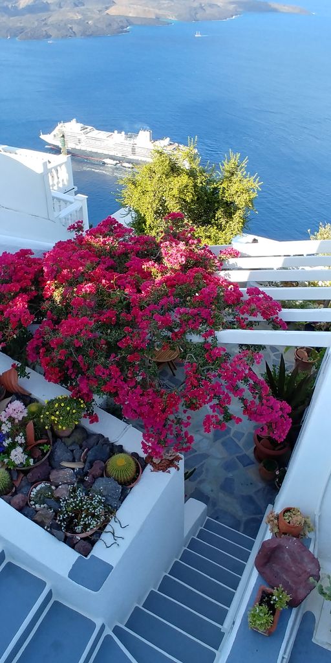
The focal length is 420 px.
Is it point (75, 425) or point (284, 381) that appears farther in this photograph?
point (284, 381)

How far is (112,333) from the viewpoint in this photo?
4832 millimetres

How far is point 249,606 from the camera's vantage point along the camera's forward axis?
366 centimetres

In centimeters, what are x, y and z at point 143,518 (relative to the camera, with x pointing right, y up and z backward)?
(-21, -178, -402)

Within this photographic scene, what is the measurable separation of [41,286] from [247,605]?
4367 mm

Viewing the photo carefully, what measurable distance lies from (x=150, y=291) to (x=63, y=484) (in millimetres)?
2366

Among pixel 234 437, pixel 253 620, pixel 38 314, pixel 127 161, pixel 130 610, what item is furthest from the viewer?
pixel 127 161

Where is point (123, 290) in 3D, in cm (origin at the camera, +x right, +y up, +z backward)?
(-54, 52, -532)

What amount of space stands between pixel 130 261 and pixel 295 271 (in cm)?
227

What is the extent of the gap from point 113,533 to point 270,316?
2.87m

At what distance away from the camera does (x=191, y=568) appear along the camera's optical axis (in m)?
5.21

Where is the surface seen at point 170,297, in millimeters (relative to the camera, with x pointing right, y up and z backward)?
(65, 399, -4938)

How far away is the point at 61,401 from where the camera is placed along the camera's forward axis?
185 inches

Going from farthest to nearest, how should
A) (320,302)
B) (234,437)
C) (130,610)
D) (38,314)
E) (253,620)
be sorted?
(320,302) → (234,437) → (38,314) → (130,610) → (253,620)

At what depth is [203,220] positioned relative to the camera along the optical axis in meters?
9.36

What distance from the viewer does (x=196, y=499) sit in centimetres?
639

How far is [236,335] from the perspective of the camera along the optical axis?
464cm

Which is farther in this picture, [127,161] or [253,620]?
[127,161]

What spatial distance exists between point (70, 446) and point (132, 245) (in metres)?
3.04

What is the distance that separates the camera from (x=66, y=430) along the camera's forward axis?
4.74 m

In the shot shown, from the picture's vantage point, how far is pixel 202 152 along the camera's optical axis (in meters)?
53.8

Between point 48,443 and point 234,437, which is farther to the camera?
point 234,437

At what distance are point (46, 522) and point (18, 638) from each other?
891 millimetres
